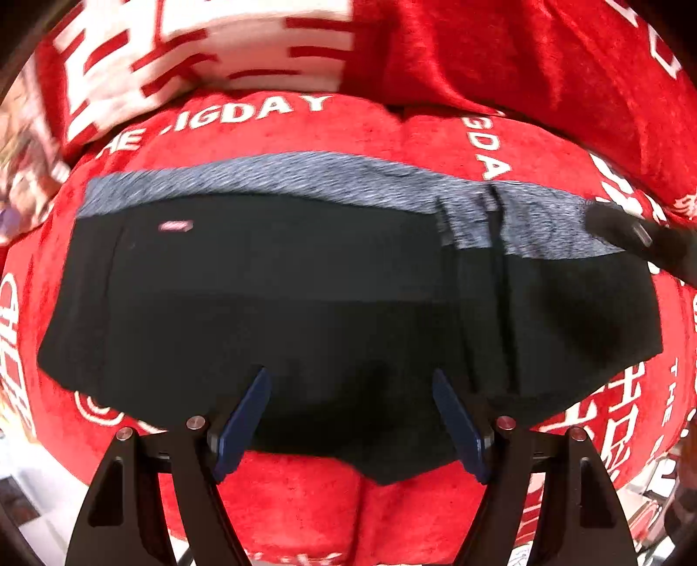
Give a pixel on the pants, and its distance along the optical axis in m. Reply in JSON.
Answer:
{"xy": [305, 305], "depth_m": 0.156}

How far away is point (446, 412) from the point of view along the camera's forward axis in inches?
3.60

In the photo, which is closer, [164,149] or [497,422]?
[497,422]

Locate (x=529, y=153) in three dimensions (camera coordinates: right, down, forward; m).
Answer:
(0.194, -0.156, 0.214)

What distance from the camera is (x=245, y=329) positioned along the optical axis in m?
0.147

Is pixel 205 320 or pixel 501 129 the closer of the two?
pixel 205 320

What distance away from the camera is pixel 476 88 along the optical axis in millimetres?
200

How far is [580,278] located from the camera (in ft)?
0.472

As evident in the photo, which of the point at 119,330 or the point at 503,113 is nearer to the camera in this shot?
the point at 119,330

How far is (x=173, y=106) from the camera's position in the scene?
0.641 feet

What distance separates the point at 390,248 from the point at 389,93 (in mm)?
188

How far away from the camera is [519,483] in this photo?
4.6 cm

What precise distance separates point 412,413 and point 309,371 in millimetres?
67

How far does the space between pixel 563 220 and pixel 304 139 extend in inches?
8.78

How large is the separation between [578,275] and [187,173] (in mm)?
281

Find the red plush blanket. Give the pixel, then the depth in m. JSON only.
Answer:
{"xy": [305, 501], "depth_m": 0.152}

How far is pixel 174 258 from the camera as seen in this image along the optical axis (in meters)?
0.143

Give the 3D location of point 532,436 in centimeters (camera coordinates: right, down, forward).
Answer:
(5.6, 4.3, 6.1)

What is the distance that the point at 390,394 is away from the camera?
153 mm
